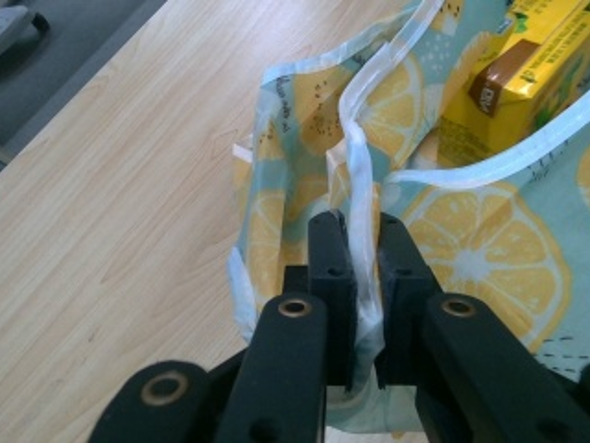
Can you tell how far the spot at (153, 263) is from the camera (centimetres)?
29.5

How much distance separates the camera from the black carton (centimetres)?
Can't see any black carton.

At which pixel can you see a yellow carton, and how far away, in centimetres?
(519, 65), 15.6 cm

